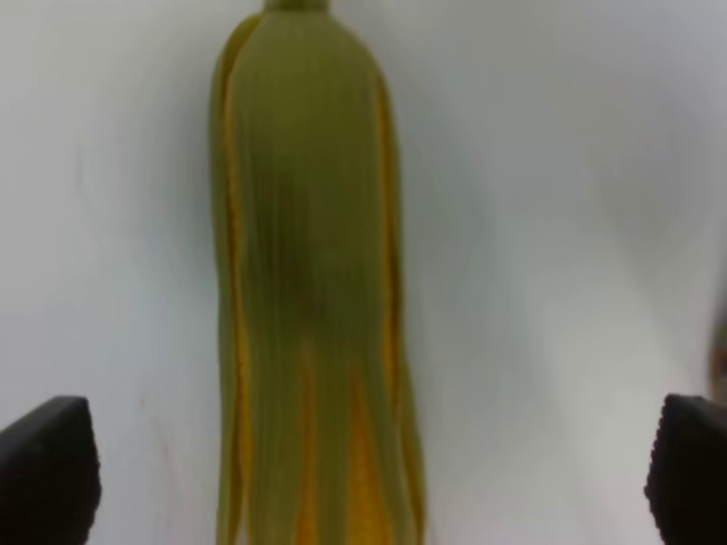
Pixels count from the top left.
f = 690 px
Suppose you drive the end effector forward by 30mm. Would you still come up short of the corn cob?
yes
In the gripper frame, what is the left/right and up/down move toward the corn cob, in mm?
Centering the claw on the corn cob means moving it 12mm to the left and 42mm up.
